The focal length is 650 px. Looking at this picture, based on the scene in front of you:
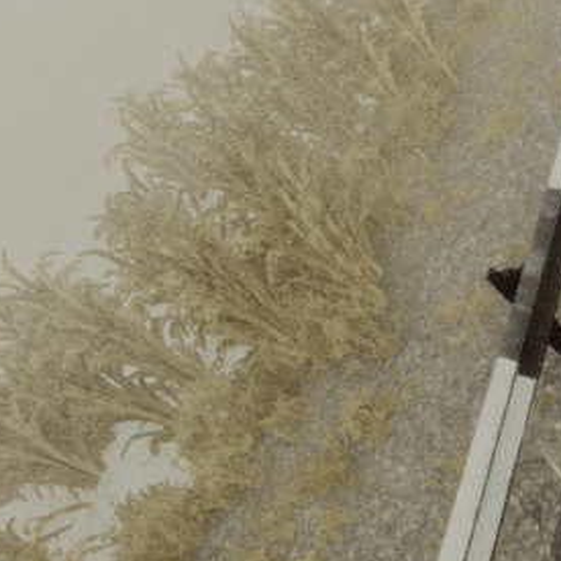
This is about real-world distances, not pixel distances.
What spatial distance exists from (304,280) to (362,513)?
5.44ft

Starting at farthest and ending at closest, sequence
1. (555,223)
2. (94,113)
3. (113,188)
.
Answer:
1. (94,113)
2. (113,188)
3. (555,223)

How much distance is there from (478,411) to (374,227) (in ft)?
7.10

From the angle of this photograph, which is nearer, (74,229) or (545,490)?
(545,490)

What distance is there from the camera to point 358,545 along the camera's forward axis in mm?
4393

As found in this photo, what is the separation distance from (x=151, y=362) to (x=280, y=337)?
2003mm

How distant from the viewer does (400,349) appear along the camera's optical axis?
4999 millimetres

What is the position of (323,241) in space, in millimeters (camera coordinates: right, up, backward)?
(360, 320, -5066)

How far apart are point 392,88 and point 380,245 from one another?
4.98 feet

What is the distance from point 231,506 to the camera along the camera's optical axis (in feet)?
17.7

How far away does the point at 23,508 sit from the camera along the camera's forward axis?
28.8 ft

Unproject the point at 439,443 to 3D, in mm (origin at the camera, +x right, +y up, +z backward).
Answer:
(1065, -1043, -4320)

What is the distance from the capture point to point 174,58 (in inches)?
649

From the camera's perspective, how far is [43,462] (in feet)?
23.1

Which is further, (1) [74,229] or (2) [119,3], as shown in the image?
(2) [119,3]

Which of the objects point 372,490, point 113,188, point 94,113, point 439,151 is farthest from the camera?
point 94,113

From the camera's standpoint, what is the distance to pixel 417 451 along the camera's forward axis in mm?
4417

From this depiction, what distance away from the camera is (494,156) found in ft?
17.7

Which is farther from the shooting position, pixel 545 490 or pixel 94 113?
pixel 94 113

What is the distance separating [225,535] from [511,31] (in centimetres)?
529

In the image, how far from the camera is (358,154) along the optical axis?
6.07 m

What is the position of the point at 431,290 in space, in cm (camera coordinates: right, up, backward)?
(122, -7, -509)

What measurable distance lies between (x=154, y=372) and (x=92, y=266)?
564 cm
